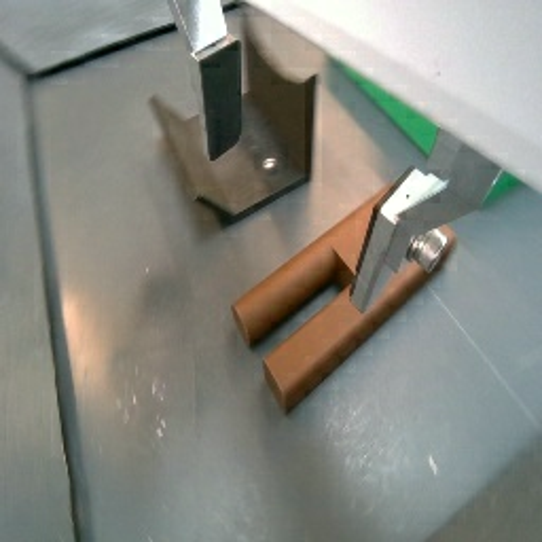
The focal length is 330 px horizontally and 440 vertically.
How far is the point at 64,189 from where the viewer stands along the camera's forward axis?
12.24 inches

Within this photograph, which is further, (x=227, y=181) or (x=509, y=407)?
(x=227, y=181)

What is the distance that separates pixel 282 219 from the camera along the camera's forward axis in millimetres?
279

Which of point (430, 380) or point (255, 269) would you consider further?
point (255, 269)

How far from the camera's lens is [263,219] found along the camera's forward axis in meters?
0.280

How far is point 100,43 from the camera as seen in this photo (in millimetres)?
421

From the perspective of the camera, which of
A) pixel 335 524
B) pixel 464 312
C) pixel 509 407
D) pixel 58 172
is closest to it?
pixel 335 524

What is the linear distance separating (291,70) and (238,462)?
33.0cm

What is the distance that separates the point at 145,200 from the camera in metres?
0.299

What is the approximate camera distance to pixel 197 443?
0.199 metres

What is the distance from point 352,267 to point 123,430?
0.544 feet

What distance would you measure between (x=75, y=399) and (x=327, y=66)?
0.359 m

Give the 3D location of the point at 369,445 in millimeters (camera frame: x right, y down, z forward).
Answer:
(61, 76, 193)

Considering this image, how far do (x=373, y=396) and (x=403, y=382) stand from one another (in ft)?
0.069

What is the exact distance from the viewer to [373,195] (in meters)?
0.260

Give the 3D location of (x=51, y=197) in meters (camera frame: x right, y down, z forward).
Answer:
(-0.199, -0.053, 0.307)

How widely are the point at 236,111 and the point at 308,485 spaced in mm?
156

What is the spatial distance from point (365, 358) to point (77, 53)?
439 millimetres

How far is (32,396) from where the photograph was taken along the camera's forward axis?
0.196 m

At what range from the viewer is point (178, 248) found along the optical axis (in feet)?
0.886

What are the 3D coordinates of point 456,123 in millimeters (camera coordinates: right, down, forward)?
(37, -21, 63)

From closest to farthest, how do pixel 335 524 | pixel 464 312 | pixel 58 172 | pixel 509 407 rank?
pixel 335 524 < pixel 509 407 < pixel 464 312 < pixel 58 172

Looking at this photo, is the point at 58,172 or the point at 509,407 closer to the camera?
the point at 509,407
